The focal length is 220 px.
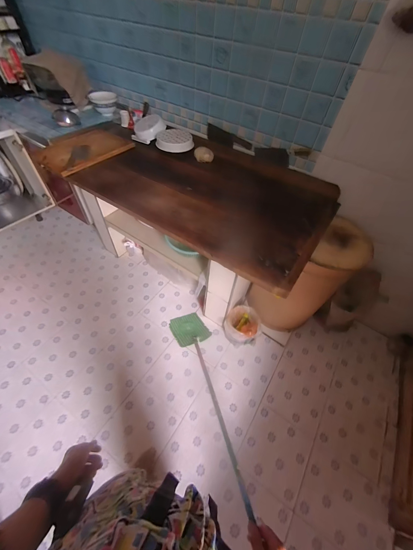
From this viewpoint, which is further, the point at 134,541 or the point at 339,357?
the point at 339,357

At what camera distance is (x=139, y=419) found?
3.551 feet

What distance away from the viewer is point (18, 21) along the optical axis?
1.585m

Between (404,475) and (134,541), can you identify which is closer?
(134,541)

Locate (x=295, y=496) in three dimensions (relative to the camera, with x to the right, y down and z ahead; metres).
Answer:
(0.384, 0.952, 0.955)

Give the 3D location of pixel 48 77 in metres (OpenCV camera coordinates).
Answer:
(-0.946, -1.188, 1.331)

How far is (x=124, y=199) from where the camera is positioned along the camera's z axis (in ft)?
3.330

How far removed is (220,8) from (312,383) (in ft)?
5.936

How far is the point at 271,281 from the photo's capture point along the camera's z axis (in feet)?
2.493

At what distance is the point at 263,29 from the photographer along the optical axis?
889 millimetres

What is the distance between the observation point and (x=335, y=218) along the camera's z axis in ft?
3.354

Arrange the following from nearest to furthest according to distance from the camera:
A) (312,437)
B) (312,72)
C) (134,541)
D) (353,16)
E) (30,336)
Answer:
1. (134,541)
2. (353,16)
3. (312,72)
4. (312,437)
5. (30,336)

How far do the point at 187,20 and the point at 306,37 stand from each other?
56.7 centimetres

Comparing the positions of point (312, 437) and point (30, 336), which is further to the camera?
point (30, 336)

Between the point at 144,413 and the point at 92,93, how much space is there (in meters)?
1.953

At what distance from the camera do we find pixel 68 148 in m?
1.205

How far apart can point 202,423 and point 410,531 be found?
85.3 centimetres

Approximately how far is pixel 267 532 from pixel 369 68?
1.338 meters

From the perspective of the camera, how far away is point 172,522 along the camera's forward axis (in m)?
0.303

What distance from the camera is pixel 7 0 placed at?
1.506 meters

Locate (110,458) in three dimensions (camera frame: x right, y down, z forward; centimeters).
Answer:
(-42.7, 81.8, 98.6)

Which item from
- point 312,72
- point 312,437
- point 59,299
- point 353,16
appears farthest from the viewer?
point 59,299

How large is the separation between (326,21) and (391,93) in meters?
0.347
